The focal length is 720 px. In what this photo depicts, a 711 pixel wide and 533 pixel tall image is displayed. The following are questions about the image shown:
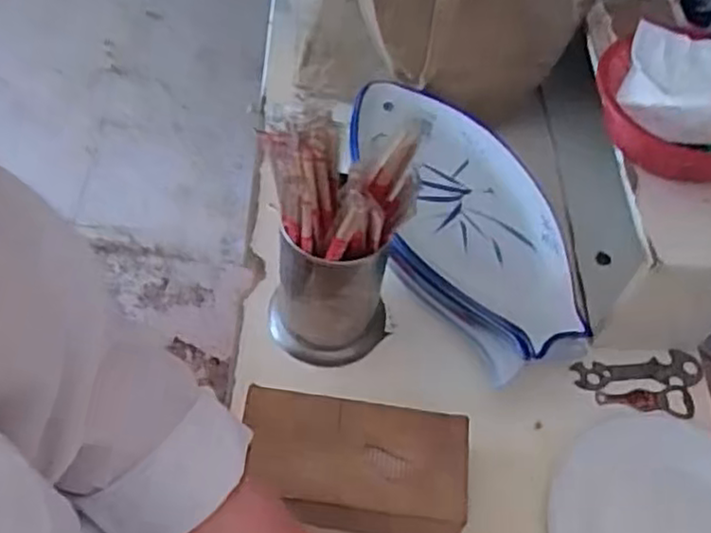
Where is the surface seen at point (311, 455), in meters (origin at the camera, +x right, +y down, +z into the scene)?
(-0.038, 0.162, 0.603)

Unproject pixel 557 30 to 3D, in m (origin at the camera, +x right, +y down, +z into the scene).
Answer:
(0.218, -0.256, 0.810)

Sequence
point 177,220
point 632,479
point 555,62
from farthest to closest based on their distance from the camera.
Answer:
point 177,220, point 555,62, point 632,479

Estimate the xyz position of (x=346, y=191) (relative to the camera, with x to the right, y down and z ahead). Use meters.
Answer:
(-0.007, -0.053, 0.517)

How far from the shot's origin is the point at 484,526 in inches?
24.52

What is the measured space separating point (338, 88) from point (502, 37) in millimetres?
201

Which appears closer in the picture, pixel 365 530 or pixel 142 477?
pixel 142 477

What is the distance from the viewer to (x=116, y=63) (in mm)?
2183

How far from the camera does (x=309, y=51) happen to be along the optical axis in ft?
2.844

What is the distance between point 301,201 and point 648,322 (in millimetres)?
385

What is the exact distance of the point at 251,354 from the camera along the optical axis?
735 mm

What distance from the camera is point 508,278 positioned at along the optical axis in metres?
0.733

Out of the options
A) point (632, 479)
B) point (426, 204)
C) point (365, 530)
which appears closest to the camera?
point (365, 530)

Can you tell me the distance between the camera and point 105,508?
16.12 inches

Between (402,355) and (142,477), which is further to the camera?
(402,355)

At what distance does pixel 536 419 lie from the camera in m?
0.696

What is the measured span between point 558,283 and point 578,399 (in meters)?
0.117

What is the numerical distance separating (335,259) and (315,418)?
142mm

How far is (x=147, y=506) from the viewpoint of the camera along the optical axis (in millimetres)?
415

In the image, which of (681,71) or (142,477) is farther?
(681,71)

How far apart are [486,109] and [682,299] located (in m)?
0.368

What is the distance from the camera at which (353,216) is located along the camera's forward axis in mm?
528

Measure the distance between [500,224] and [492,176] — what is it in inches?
2.52
